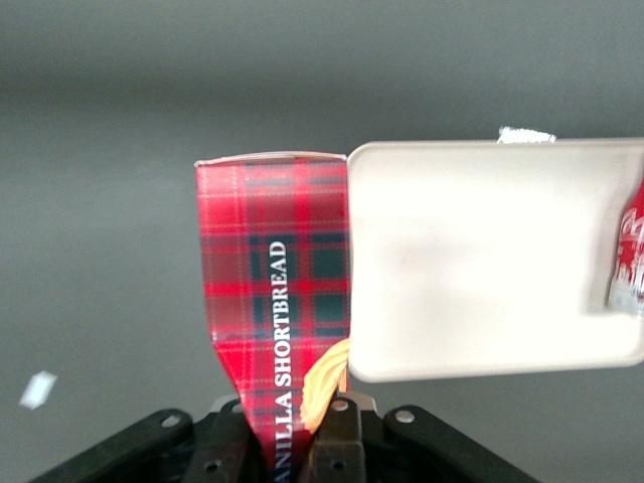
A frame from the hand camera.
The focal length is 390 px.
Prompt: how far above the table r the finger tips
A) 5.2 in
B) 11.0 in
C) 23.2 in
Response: B

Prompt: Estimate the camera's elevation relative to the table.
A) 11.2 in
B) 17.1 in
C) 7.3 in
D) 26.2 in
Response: B

